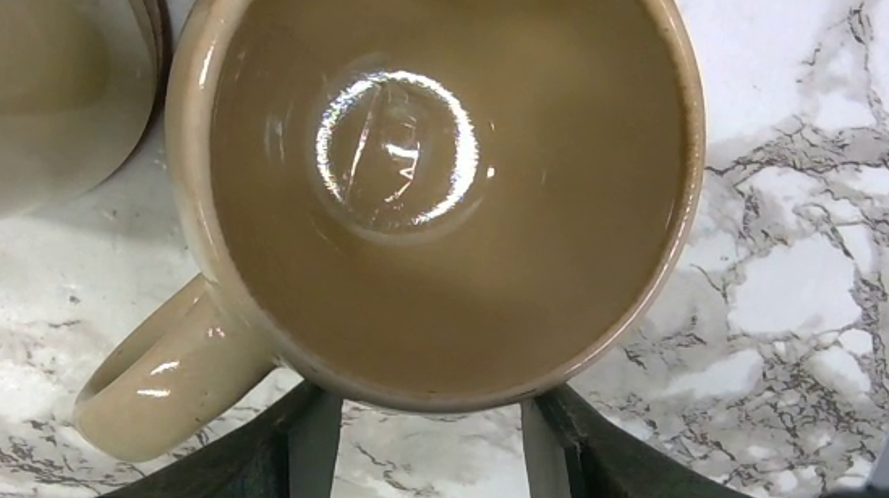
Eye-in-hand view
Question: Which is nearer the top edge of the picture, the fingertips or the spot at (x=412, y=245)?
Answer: The spot at (x=412, y=245) is closer to the top edge than the fingertips.

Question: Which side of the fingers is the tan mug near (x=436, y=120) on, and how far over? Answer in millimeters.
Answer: The horizontal offset in the image from the tool tip to the tan mug near (x=436, y=120) is 2 mm to the right.

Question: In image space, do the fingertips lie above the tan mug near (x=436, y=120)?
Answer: No.

